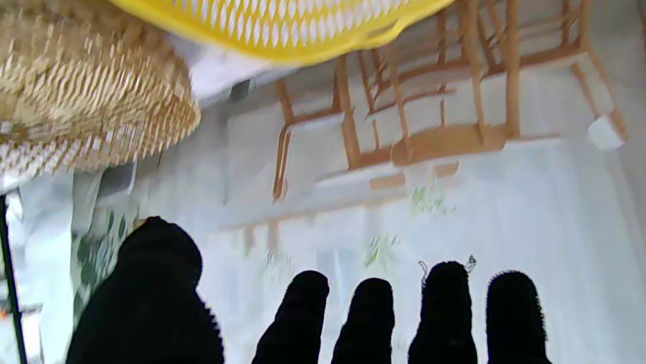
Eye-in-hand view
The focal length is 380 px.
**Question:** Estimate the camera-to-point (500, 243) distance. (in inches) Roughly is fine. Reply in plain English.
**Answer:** I'd estimate 21 in.

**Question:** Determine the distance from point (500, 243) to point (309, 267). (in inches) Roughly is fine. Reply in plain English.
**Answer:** 13 in

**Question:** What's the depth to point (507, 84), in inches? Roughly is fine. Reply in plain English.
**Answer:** Close to 24 in.

